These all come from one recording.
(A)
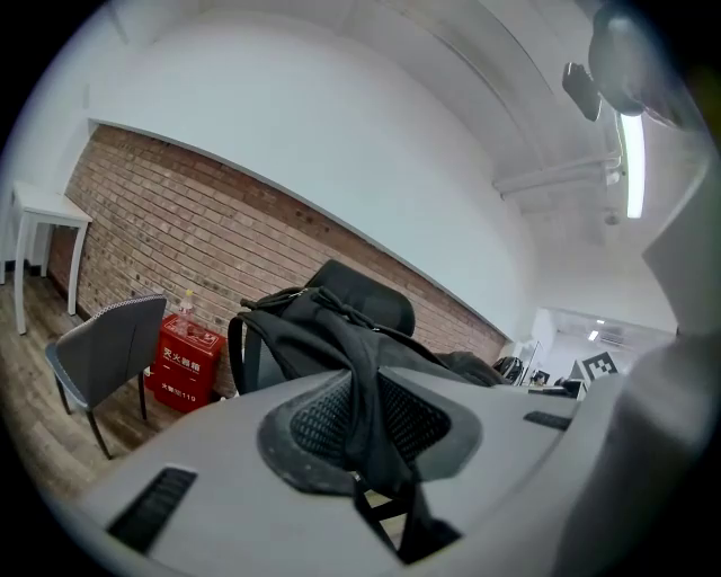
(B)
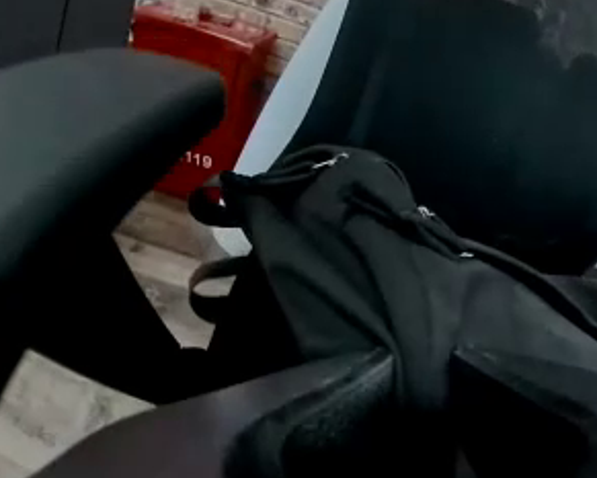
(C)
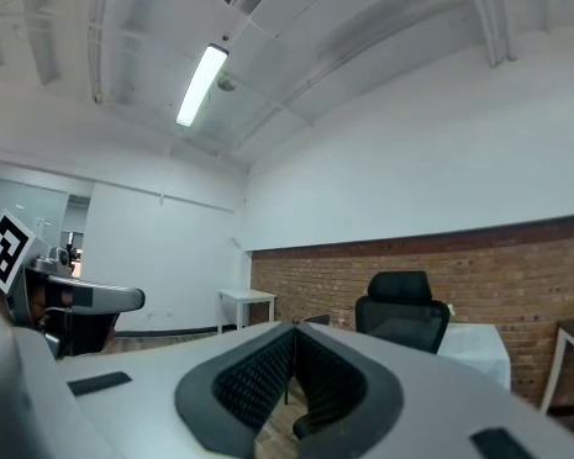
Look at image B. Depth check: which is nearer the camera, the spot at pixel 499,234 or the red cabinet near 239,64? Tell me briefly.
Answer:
The spot at pixel 499,234 is closer.
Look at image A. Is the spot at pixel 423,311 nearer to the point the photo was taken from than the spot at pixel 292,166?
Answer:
no
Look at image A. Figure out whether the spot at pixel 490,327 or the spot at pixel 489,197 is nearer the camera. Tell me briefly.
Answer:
That would be the spot at pixel 489,197.
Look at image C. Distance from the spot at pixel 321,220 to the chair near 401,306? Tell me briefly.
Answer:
My estimate is 1.237 m.
